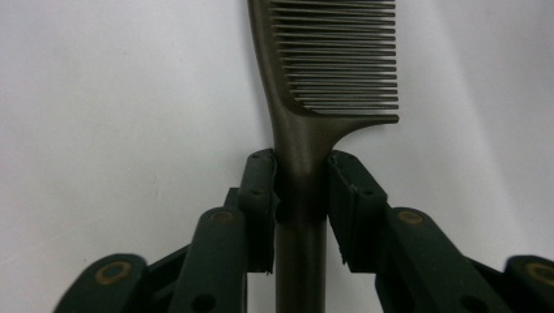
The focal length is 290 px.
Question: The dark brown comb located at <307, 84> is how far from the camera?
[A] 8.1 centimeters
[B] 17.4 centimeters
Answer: A

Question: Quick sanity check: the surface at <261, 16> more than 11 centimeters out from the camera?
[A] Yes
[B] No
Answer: B

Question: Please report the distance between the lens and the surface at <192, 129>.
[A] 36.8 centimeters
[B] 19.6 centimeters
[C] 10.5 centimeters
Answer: C

